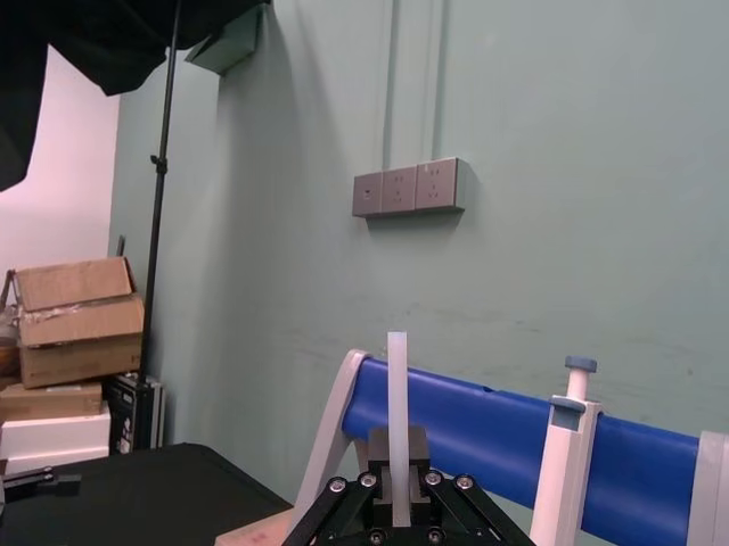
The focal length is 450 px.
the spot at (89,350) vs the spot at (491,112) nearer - the spot at (491,112)
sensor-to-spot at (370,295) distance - 0.965 meters
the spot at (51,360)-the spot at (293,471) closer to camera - the spot at (293,471)
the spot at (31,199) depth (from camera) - 2.264 meters
